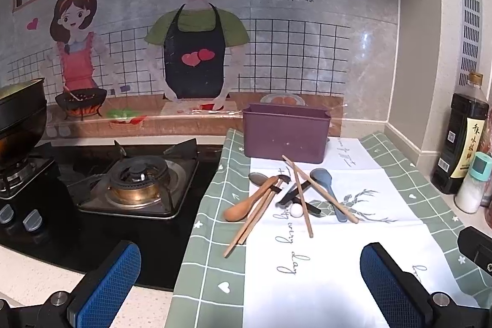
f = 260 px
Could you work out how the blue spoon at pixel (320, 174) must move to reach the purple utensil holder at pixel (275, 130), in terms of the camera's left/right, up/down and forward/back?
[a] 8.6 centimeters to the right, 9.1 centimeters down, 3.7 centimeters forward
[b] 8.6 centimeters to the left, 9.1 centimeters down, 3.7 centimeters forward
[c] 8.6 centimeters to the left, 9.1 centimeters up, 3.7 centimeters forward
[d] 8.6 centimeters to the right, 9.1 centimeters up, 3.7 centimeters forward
c
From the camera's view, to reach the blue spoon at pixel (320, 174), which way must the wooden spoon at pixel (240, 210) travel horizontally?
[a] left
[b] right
b
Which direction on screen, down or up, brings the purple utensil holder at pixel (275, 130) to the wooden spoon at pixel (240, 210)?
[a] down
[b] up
a
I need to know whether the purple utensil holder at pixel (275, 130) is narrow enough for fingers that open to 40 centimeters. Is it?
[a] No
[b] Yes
b
